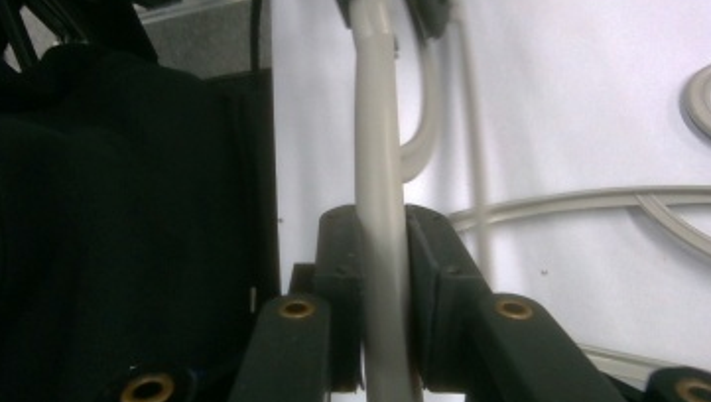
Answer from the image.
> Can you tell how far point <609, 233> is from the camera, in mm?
about 225 mm
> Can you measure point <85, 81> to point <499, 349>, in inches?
about 15.7 in
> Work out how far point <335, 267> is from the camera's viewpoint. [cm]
about 8.1 cm
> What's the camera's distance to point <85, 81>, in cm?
about 35.2 cm
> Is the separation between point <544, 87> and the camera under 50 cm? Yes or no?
yes
